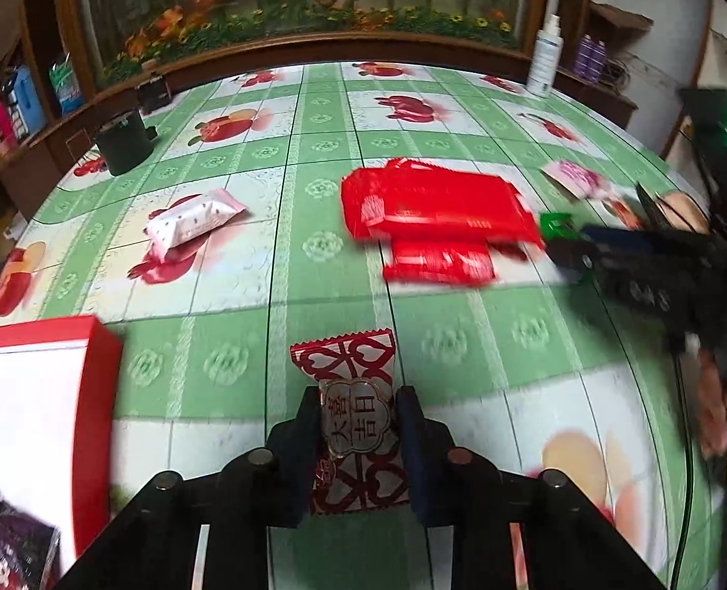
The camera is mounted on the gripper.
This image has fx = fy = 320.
**what is distance of the spot at pixel (174,120) to the camera
No need to be exact. Say it as you would aloud.**
Thirty-four centimetres.

**Between the red-and-white patterned snack packet at (356,419) and the spot at pixel (141,252), which is at greater depth?**
The spot at pixel (141,252).

**Depth-wise, which is further back, the white packet at (192,222) or the black holder at (124,143)?**
The black holder.

